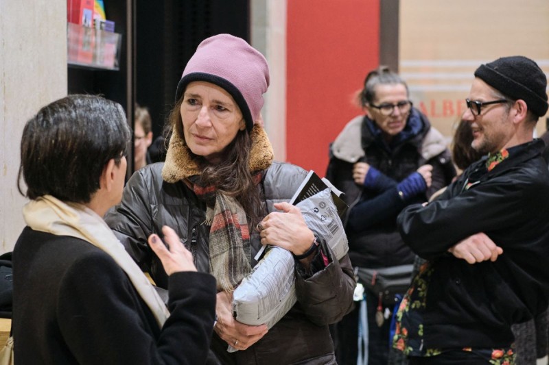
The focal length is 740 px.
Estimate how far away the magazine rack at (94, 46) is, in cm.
339.6
